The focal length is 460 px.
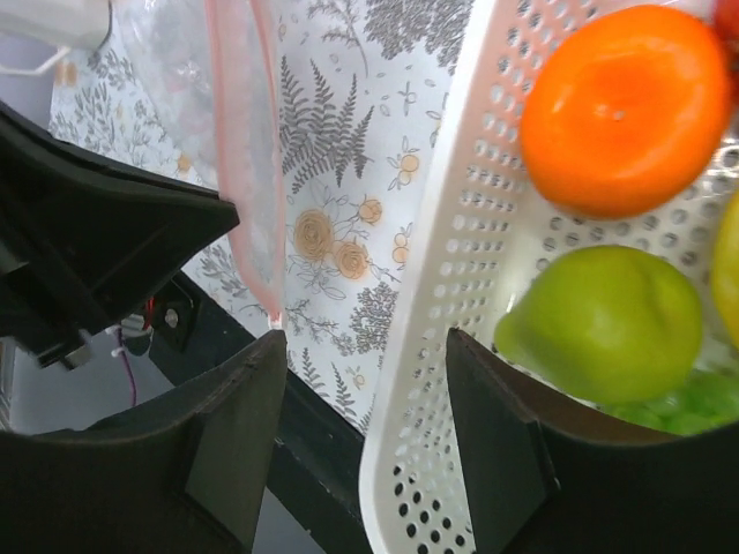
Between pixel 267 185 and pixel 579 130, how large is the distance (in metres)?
0.144

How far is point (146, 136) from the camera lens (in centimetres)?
46.6

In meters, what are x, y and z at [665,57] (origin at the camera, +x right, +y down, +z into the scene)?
(0.111, -0.084, 0.168)

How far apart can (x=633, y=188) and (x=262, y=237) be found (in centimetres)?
17.6

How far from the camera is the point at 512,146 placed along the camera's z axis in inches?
8.70

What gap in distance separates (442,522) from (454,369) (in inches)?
7.08

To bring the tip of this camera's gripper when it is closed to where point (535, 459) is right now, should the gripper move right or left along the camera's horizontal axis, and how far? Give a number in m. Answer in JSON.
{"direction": "right", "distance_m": 0.027}

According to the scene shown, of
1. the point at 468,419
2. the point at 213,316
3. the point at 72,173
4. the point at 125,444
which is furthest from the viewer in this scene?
the point at 213,316

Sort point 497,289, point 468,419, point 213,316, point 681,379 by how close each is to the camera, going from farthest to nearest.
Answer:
1. point 213,316
2. point 497,289
3. point 681,379
4. point 468,419

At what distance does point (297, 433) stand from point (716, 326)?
30.8 cm

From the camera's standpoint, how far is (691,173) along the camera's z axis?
0.572ft

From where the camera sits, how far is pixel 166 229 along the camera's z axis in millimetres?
204

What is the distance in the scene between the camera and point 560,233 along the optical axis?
0.247 meters

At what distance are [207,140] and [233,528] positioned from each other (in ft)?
1.264

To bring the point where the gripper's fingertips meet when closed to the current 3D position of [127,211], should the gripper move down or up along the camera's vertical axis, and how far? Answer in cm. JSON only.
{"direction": "up", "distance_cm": 4.8}

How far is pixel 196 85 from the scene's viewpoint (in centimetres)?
41.1

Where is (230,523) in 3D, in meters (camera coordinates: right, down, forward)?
(-0.028, 0.048, 0.090)

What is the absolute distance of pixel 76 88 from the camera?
0.536 m

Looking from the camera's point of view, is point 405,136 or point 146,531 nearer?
point 146,531

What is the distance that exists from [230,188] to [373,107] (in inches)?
5.31

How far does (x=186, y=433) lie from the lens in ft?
0.231

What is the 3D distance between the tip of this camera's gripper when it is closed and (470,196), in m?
0.100

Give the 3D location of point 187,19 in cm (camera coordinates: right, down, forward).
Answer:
(-16.6, -23.9, 40.8)

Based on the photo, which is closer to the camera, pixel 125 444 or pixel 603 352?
pixel 125 444

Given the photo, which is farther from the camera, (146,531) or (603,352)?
(603,352)

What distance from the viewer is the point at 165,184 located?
20.3 centimetres

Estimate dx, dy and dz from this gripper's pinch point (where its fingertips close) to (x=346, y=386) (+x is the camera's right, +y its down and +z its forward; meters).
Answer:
(-0.016, 0.061, 0.203)
